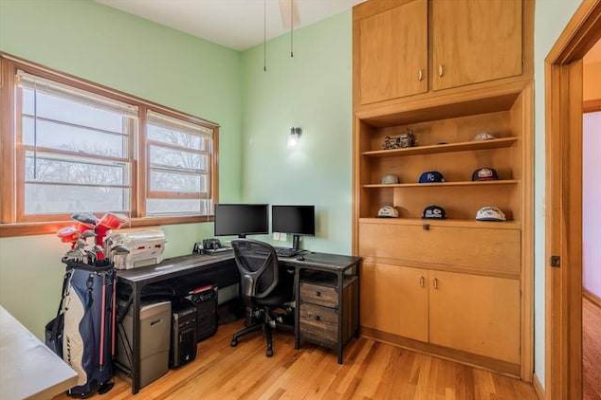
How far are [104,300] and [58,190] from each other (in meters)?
0.97

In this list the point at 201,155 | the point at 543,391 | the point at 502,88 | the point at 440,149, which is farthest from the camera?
the point at 201,155

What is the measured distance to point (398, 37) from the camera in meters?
2.43

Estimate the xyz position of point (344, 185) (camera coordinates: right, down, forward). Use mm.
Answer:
(457, -152, 2780)

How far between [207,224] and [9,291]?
5.21 feet

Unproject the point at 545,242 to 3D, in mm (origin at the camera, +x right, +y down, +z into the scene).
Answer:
(1547, 266, 1690)

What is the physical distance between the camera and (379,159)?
9.44 ft

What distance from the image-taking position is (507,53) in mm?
2021

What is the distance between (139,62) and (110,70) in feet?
0.98

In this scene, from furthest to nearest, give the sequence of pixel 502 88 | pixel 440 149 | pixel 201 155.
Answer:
pixel 201 155, pixel 440 149, pixel 502 88

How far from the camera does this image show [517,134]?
2.15 metres

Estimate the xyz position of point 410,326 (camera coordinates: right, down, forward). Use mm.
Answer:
(974, 1115, 2363)

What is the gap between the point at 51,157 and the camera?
81.2 inches

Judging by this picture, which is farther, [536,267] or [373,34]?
[373,34]

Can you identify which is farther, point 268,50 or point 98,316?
point 268,50

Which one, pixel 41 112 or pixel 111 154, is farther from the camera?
pixel 111 154

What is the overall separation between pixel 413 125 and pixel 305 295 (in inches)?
77.1

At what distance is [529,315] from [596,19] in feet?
5.99

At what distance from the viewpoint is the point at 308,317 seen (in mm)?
2375

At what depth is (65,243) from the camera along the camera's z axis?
199 cm

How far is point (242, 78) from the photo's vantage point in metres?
3.49

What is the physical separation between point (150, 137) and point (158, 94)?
44 cm

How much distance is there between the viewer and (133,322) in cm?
187
